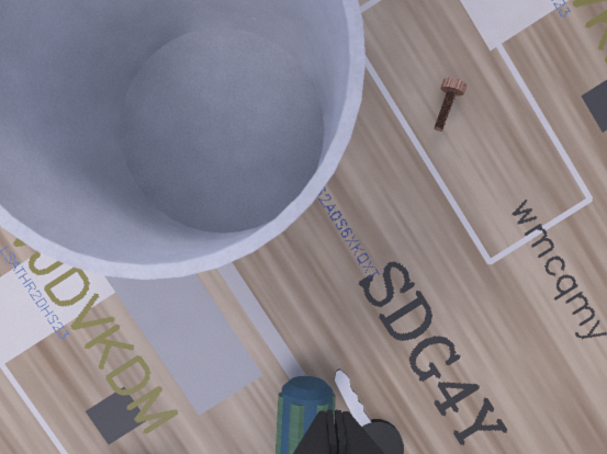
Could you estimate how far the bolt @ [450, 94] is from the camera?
about 7.5 inches
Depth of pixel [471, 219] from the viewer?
about 7.9 inches
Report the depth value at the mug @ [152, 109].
about 7.6 inches
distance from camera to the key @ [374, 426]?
about 7.9 inches
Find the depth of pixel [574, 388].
about 8.0 inches
